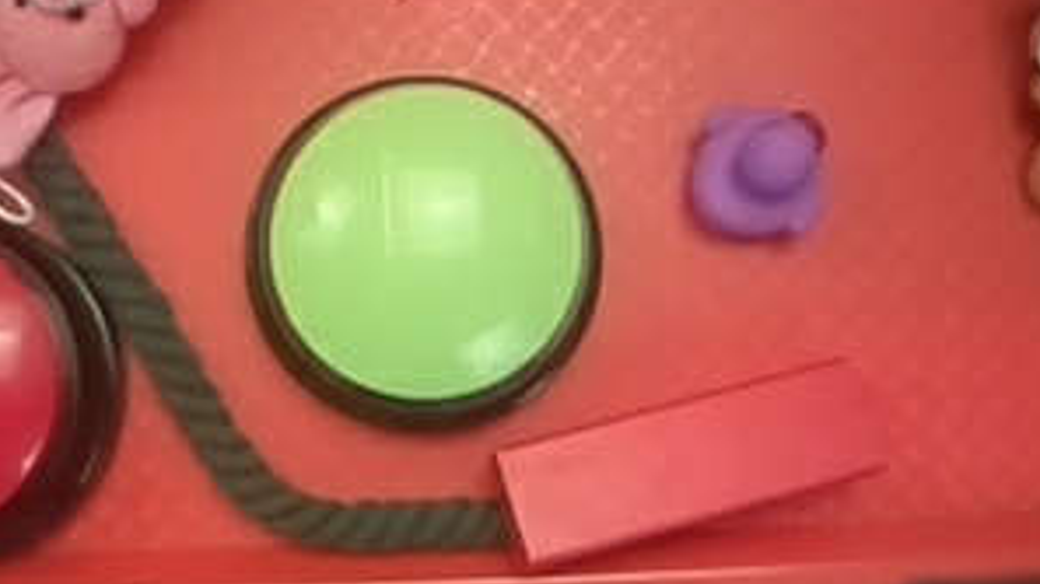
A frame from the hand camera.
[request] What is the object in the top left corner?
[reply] Part of a pink plush toy.
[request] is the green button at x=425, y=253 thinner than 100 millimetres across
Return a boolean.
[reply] True
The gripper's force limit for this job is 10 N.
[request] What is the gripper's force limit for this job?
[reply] The gripper's force limit is 10 N.
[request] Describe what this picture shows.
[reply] Several objects lie on a red surface, including a big round green button, a small purple rubber toy, a red block, a dark green rope, and part of a red button and a pink plush toy at the left edge.
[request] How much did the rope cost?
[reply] Can't tell from the photo.
